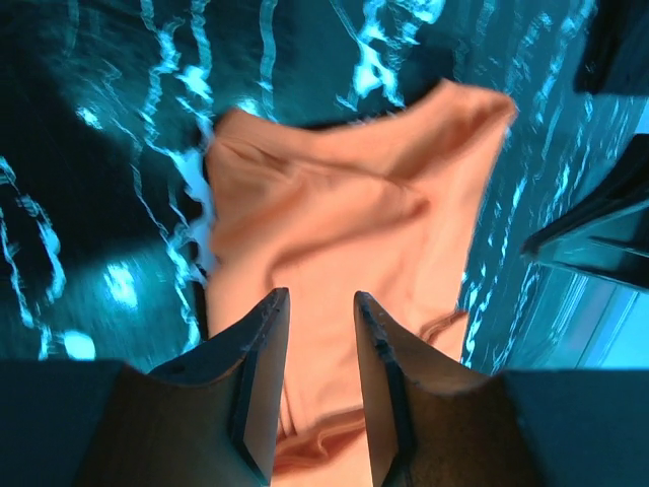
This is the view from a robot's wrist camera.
camera range to the spot at pixel (x=362, y=36) (cm): 18
camera range to the spot at pixel (x=395, y=53) (cm): 20
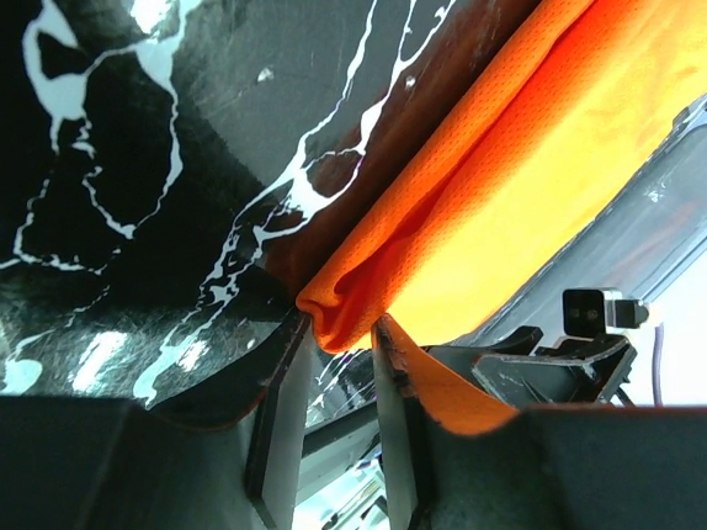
camera range to the spot at pixel (x=113, y=372) (cm): 10
camera range to the spot at pixel (x=402, y=305) (cm): 16
